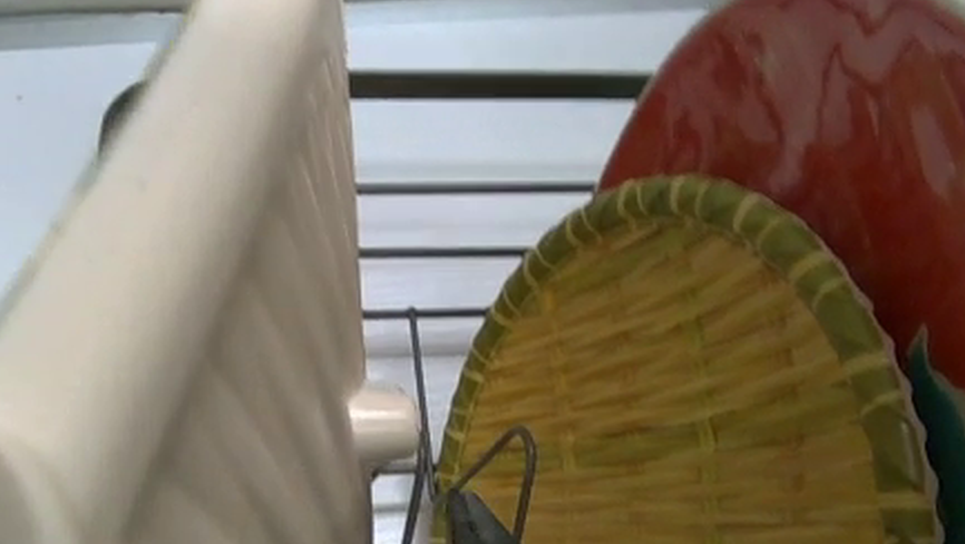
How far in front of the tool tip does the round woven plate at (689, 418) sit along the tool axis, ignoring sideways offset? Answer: 4.0 cm
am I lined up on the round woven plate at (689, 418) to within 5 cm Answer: no
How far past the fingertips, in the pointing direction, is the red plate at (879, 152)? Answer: 3.6 cm
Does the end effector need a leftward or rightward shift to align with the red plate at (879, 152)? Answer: right
